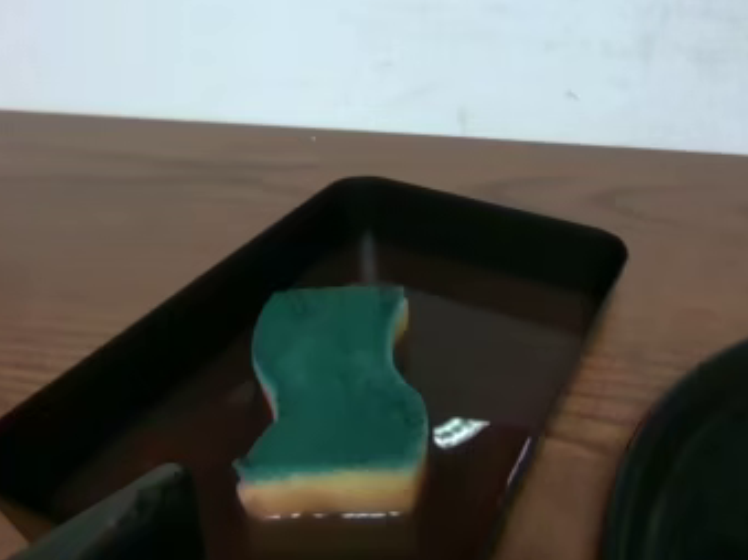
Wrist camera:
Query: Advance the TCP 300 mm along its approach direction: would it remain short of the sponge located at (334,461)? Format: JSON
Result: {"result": false}
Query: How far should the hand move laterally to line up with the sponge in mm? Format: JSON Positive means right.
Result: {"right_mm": -54}
